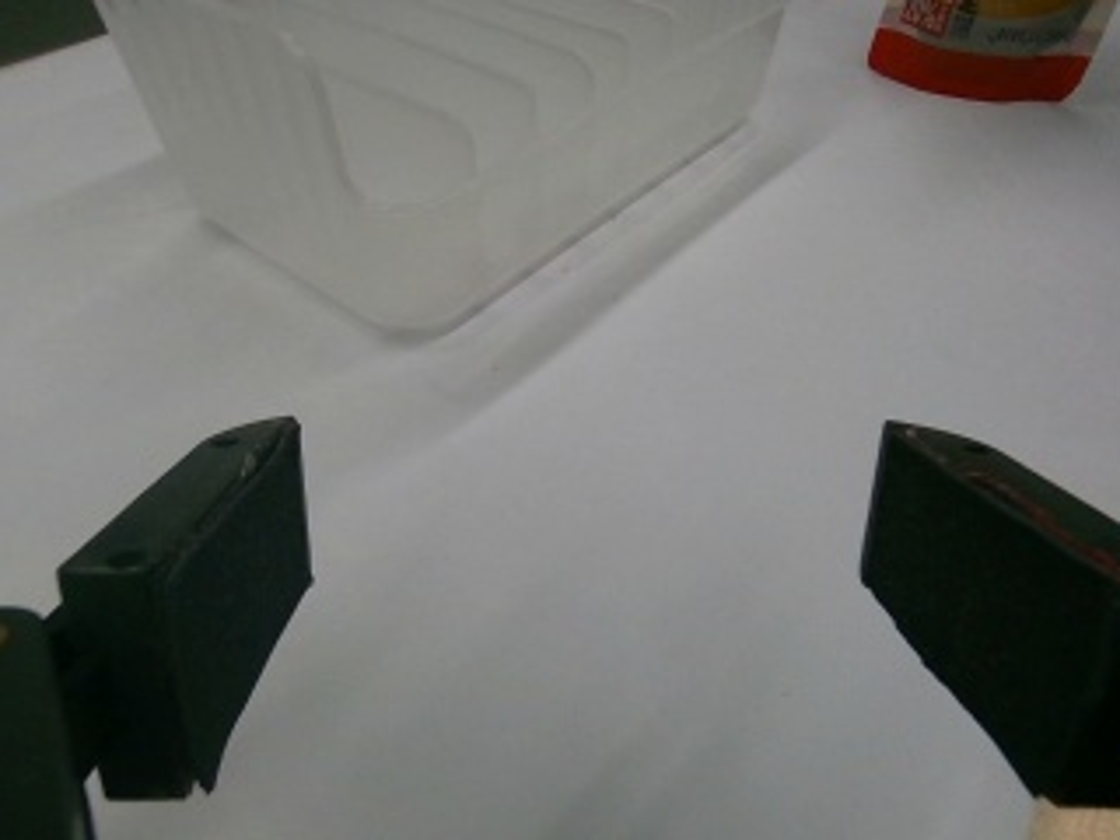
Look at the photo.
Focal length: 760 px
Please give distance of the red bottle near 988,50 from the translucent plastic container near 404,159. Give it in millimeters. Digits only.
265
